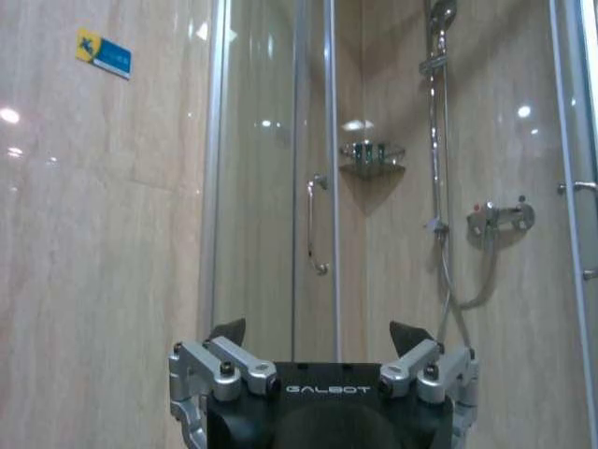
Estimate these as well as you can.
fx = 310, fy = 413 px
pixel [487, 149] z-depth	115.9 centimeters
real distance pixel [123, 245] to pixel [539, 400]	126.5 centimeters
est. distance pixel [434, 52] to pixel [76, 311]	138.4 centimeters
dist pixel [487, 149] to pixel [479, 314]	46.5 centimeters
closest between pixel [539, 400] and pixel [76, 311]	pixel [76, 311]
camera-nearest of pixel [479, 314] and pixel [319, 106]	pixel [319, 106]
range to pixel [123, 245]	76.1 centimeters
